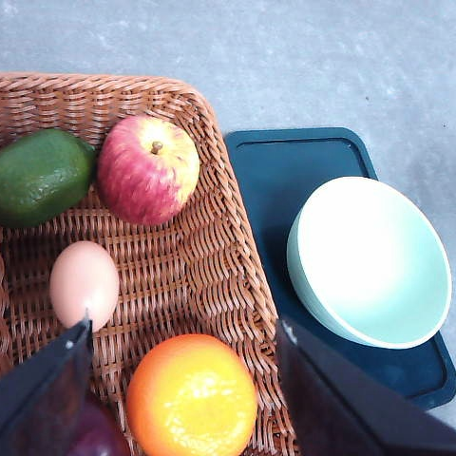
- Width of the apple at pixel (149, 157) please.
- 7 cm wide.
